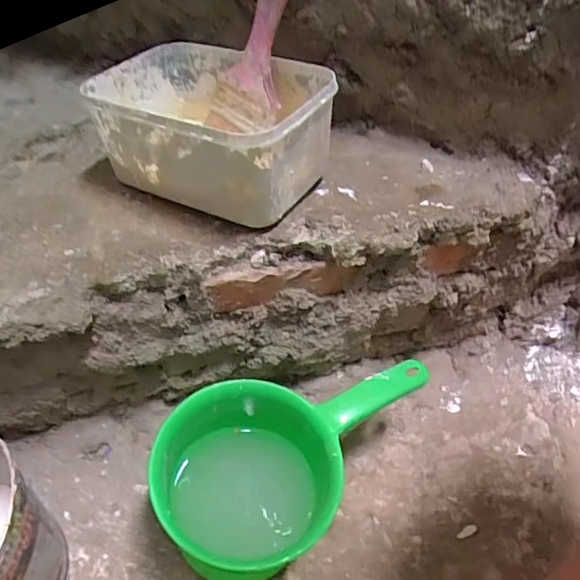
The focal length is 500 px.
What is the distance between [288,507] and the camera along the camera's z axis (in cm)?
39.8

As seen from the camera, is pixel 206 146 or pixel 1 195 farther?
pixel 1 195

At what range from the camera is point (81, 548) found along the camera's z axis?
1.404 ft

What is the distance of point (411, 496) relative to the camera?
18.73 inches

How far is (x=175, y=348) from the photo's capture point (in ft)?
1.43

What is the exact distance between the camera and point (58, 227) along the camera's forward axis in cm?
41.4

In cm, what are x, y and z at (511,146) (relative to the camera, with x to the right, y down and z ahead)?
(20.8, -13.5, 47.1)

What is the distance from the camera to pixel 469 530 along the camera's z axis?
45.3cm

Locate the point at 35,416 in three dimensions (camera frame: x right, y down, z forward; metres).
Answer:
(-0.229, 0.114, 0.452)

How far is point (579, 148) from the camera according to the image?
450 millimetres

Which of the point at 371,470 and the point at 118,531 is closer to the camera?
the point at 118,531

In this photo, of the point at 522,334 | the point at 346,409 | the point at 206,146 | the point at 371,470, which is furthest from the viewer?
the point at 522,334

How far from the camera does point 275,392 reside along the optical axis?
41.4 centimetres

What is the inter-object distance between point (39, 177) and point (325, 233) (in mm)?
279

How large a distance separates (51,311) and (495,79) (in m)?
0.41

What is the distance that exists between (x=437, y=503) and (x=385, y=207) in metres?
0.28

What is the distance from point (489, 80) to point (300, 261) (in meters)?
0.23

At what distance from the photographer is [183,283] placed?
1.302 ft

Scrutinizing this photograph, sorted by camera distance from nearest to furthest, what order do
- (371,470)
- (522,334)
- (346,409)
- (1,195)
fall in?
(346,409)
(1,195)
(371,470)
(522,334)

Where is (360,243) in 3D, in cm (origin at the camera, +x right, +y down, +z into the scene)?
(5.7, -3.8, 40.7)

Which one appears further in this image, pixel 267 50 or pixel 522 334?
pixel 522 334

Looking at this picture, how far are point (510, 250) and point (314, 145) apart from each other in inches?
8.53

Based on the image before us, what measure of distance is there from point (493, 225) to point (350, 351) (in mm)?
180
